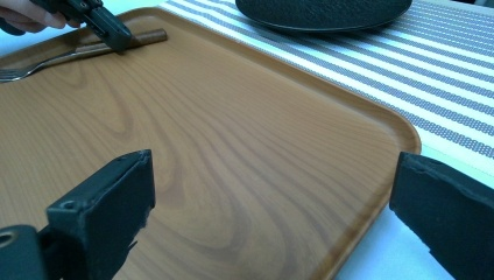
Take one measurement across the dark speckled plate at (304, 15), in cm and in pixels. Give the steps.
True size: about 16.1 cm
Edges: (247, 16), (397, 16)
Apparent size = 397 - 247 = 150 px
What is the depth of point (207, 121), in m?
0.20
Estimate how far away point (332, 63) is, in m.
0.25
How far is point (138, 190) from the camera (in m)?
0.08
